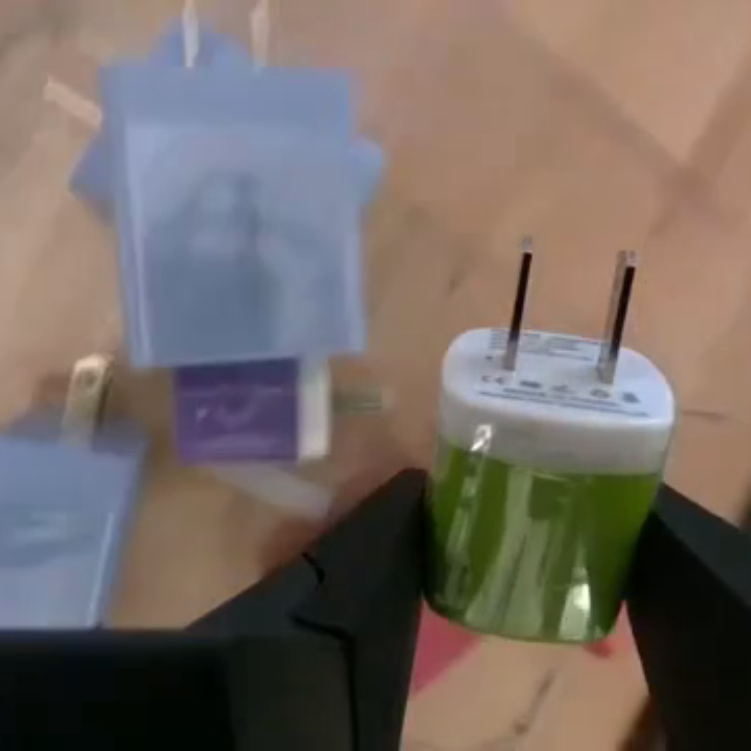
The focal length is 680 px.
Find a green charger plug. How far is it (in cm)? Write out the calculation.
Position in the image: (537, 512)
Edge pixels: (439, 431), (664, 463)
Span in the image = √((664 − 439)² + (463 − 431)²) = 227 px
Real span ≈ 2.8 cm
Depth = focal length × real span / span in the image = 680 × 2.8 / 227 = 8.4 cm
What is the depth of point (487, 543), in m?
0.085
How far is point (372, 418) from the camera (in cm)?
19.9
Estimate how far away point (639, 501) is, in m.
0.084
